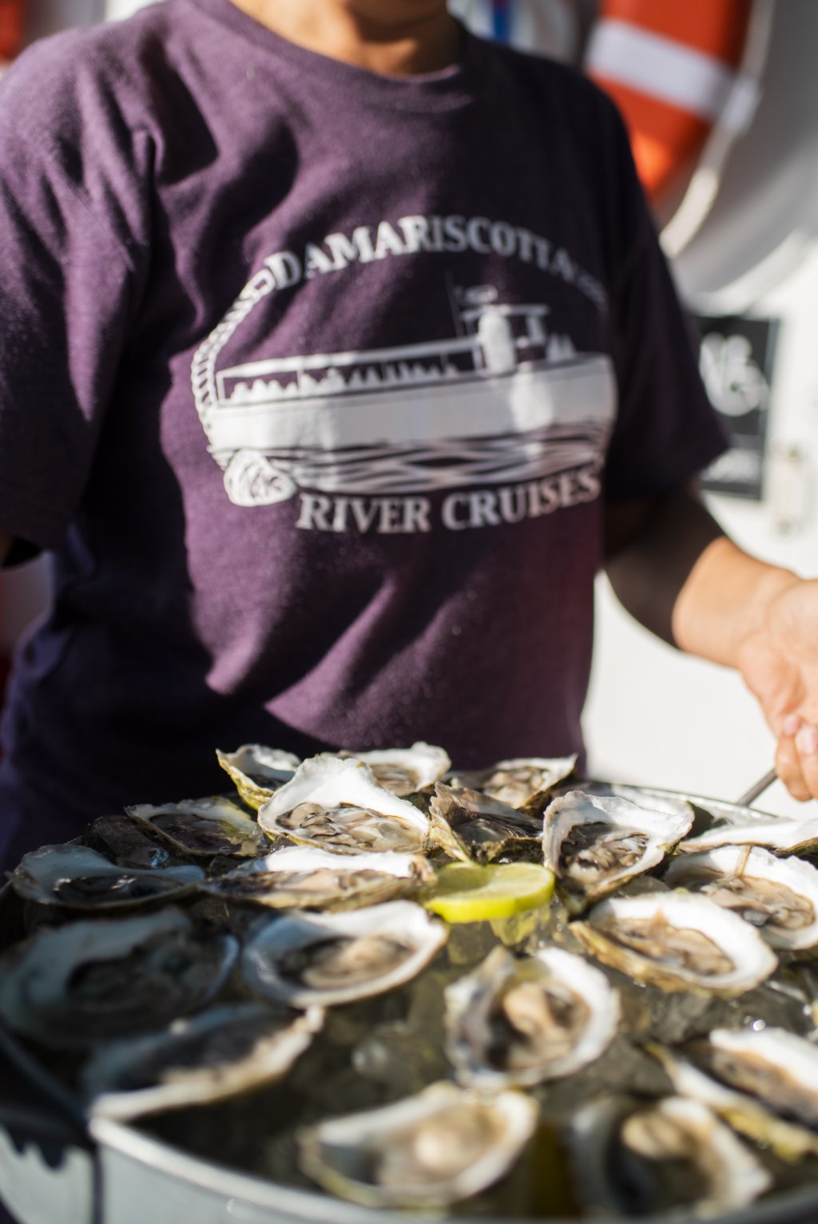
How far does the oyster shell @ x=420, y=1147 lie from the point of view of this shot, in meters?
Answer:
About 0.576 meters from the camera.
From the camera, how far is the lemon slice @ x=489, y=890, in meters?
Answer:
Roughly 0.686 meters.
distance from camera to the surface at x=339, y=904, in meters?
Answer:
I'd say 0.674 meters.
